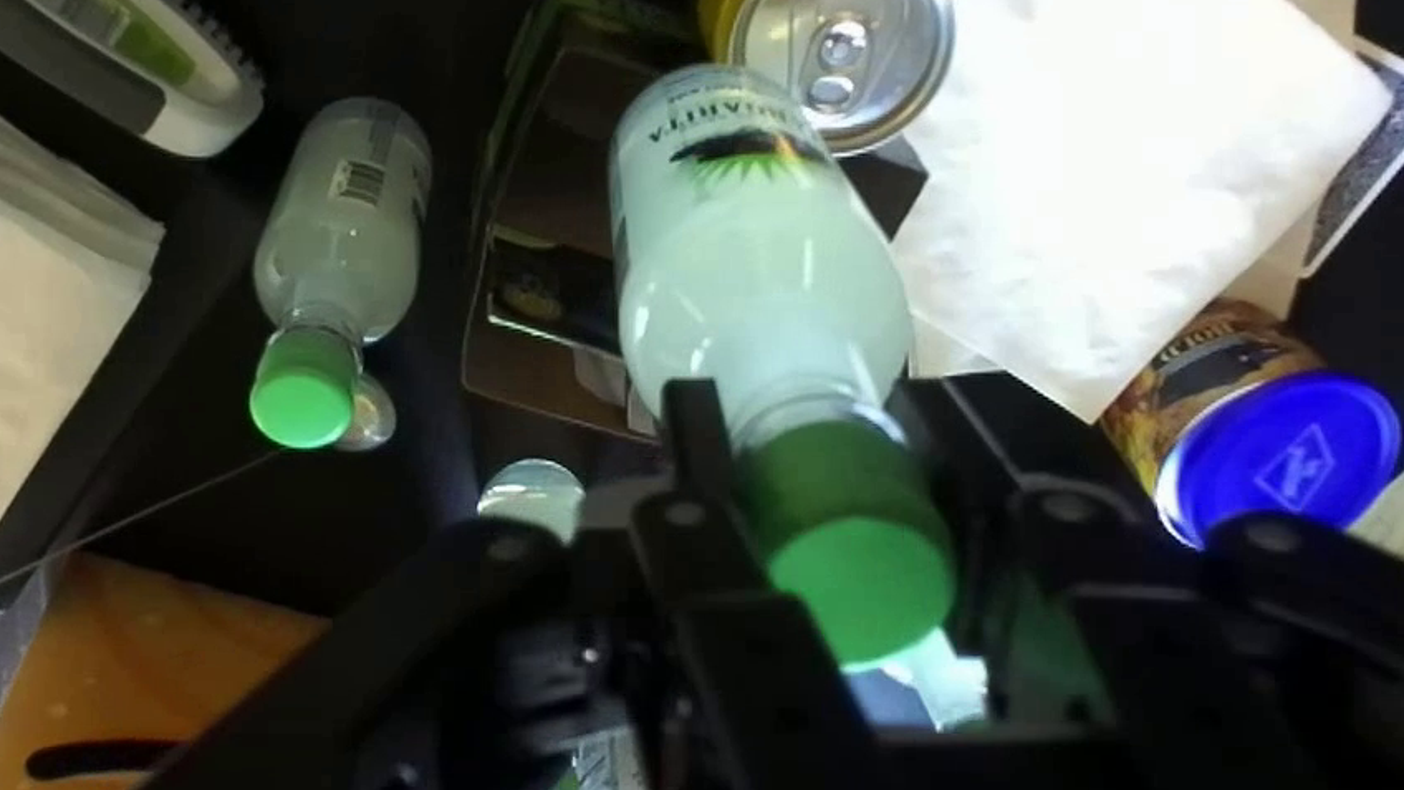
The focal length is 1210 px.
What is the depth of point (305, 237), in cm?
35.4
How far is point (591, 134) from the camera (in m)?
0.330
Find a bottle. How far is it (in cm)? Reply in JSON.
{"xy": [346, 216], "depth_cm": 35.8}
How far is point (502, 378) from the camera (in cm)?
36.6
